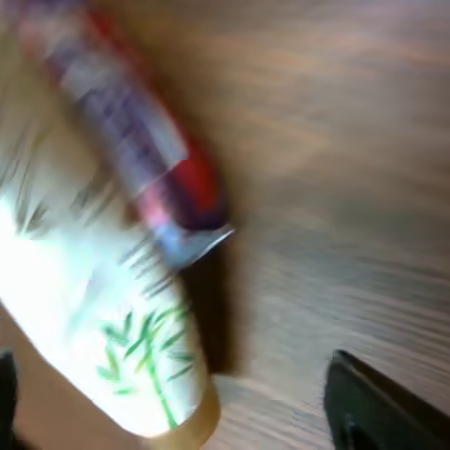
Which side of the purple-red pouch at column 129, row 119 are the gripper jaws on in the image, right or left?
Right.

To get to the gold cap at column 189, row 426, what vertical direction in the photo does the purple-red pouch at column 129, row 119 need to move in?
Down.

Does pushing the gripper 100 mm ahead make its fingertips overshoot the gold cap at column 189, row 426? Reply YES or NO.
YES.

